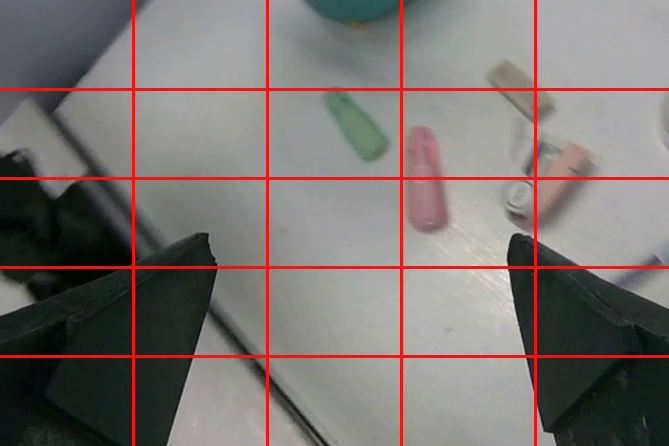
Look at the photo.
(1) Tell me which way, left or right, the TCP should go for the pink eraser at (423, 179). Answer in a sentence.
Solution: For alignment with the pink eraser at (423, 179), the direction of travel is right.
